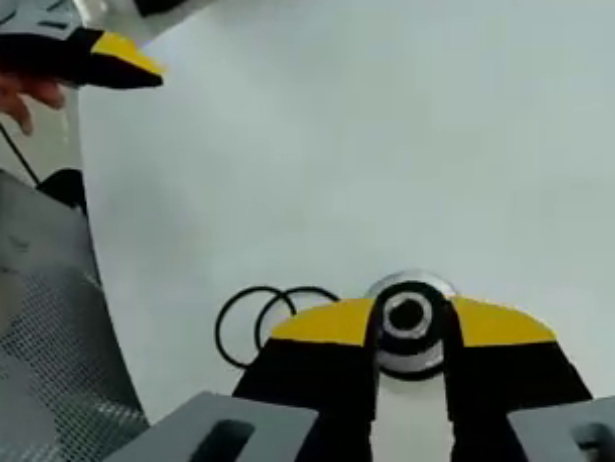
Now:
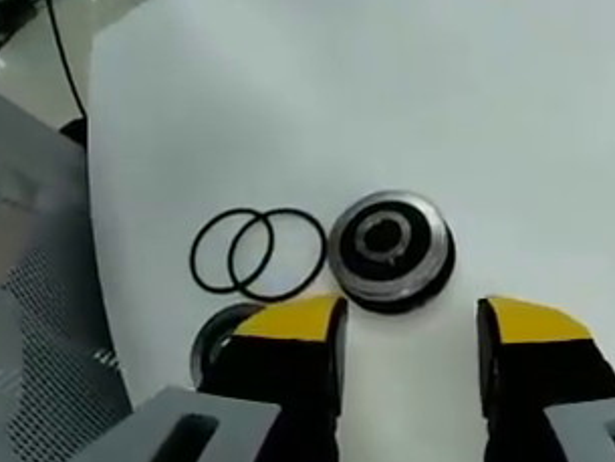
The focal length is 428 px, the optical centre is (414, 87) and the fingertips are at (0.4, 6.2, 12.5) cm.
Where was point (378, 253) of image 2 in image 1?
[403, 330]
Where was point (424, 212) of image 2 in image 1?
[440, 290]
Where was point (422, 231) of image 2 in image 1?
[440, 307]
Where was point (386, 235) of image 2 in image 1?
[409, 314]
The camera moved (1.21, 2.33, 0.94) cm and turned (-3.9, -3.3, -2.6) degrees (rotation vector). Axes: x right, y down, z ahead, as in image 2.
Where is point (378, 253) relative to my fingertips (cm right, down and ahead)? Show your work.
Same point in image 1: (403, 330)
Lens distortion: large, but it has little effect on this depth
With the camera's turn undone = (403, 330) rotated by (3.9, 3.3, 2.6) degrees = (418, 293)
Shift in x = 418 - 378 = 40 px
Pixels from centre = 418 - 414 = 4 px
Depth = (focal length * move right - pixels from centre * move ahead) / shift = (428 * 1.21 - 4 * 0.94) / 40 = (517.88 - 3.76) / 40 = 514.12 / 40 = 12.9 cm
Right of the camera ~ -1.1 cm
Down from the camera ~ 5.2 cm
Offset = (right, down, depth) - fingertips = (-1.1, 5.2, 12.9) - (0.4, 6.2, 12.5) = (-1.5, -1.0, 0.4) cm
Between the fingers? yes
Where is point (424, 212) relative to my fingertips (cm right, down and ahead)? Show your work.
Same point in image 1: (440, 290)
Lens distortion: too large to triangulate
Estimated depth ~ 14.1 cm
Right of the camera ~ 0.3 cm
Down from the camera ~ 4.3 cm
Offset = (right, down, depth) - fingertips = (0.3, 4.3, 14.1) - (0.4, 6.2, 12.5) = (-0.1, -1.9, 1.6) cm
Between the fingers? no
